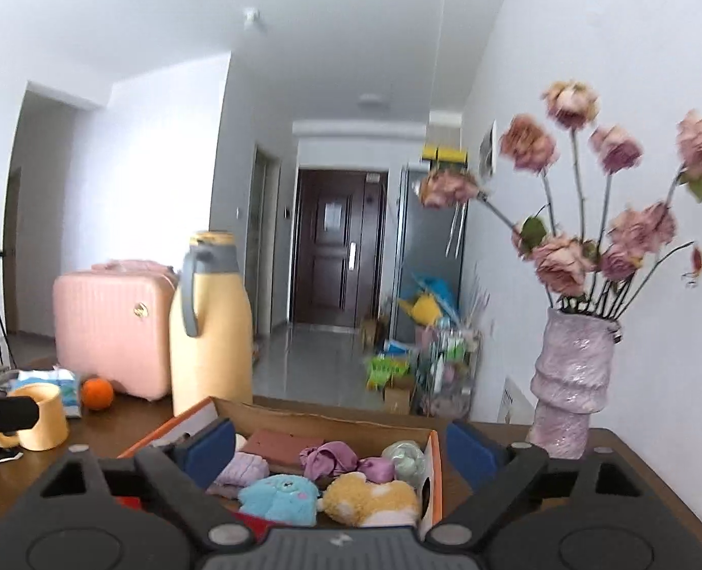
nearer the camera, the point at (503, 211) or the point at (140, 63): The point at (503, 211)
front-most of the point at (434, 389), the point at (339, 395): The point at (434, 389)
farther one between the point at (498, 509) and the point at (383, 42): The point at (383, 42)
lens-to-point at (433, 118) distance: 3.61m
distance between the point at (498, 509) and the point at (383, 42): 3.12m
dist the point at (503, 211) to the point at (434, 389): 1.08m
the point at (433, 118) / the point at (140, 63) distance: 2.90m
